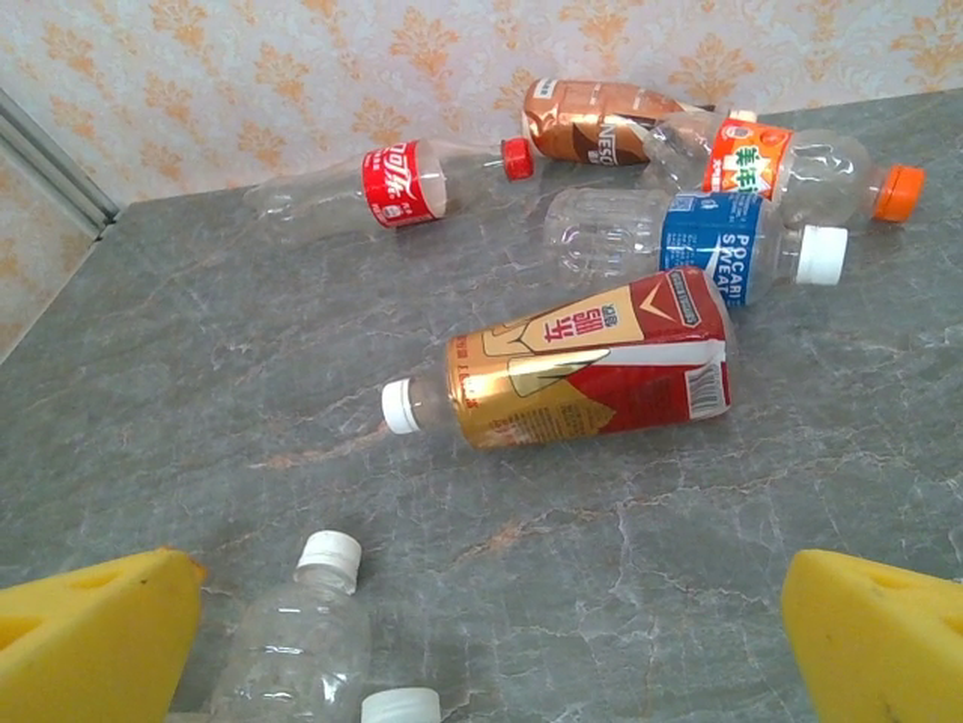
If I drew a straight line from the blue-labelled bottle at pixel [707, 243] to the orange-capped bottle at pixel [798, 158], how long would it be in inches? 3.4
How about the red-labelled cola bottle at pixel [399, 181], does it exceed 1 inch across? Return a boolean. True
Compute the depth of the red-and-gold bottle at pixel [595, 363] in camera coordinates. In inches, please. 11.0
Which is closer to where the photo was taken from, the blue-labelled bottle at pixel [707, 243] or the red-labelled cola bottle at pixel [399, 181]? blue-labelled bottle
